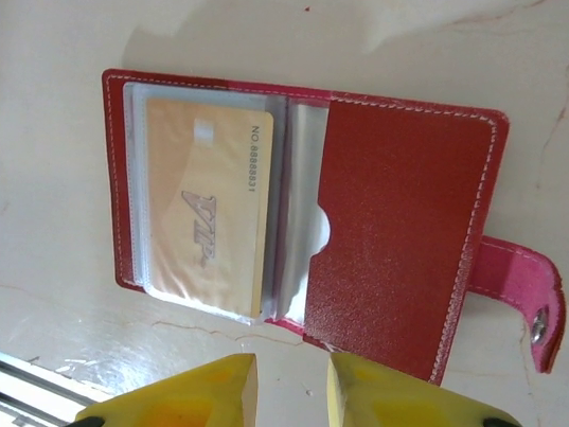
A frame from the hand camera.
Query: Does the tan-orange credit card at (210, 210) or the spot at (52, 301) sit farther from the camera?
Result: the spot at (52, 301)
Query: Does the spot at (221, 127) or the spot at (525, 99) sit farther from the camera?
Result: the spot at (221, 127)
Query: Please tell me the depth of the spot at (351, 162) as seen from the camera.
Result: 150 mm
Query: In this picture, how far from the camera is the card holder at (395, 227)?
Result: 150 mm
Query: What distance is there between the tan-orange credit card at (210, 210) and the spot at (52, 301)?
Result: 138 mm
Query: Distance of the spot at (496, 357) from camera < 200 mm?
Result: yes
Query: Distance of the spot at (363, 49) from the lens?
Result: 144 mm
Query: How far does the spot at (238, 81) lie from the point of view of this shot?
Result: 162 mm
